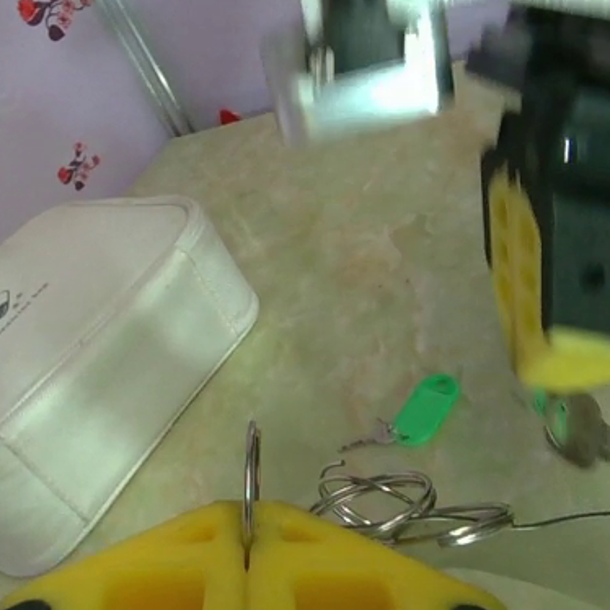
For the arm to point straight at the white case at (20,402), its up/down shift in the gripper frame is 0.147 m down.
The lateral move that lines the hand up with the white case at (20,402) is 0.124 m left.
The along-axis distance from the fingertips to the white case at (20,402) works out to 0.202 m.
